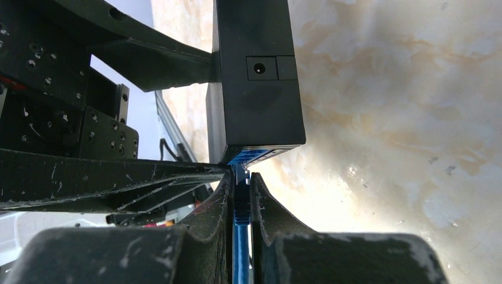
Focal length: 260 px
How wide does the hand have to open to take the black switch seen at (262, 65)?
10 millimetres
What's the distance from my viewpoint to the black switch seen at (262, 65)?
91 millimetres
